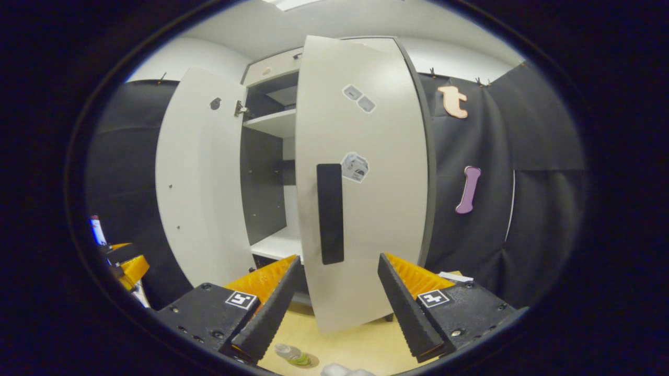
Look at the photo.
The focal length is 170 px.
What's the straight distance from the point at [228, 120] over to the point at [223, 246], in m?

0.380 m

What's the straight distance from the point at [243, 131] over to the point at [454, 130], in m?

1.007 m

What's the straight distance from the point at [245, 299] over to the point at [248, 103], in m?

0.561 m

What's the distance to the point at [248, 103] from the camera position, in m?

0.405 m

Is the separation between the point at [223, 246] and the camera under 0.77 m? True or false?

true

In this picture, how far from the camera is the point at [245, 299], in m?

0.063 m

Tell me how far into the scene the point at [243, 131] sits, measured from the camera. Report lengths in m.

0.421 m

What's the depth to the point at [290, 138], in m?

0.676 m

